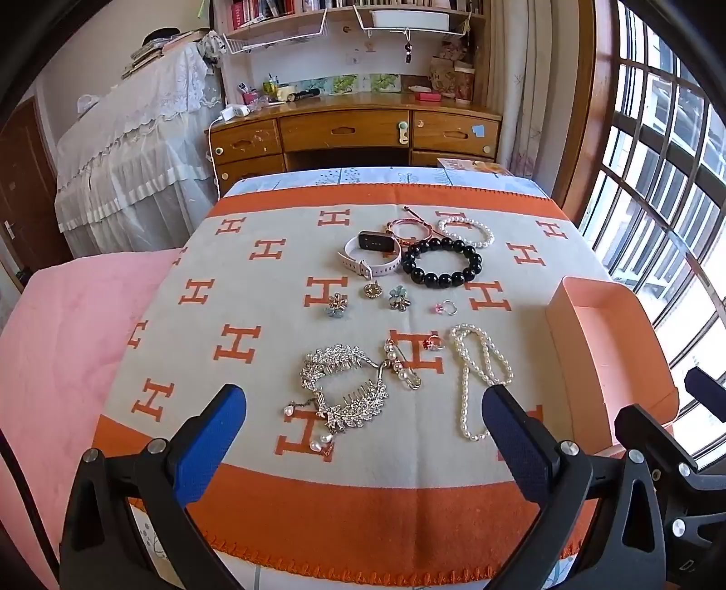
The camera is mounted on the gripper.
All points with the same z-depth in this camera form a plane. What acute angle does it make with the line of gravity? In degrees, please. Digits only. 47
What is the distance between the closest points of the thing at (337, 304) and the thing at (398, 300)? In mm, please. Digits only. 44
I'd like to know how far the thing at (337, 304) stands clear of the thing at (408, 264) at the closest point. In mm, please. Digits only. 75
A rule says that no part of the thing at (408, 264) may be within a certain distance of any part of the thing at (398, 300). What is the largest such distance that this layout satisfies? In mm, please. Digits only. 25
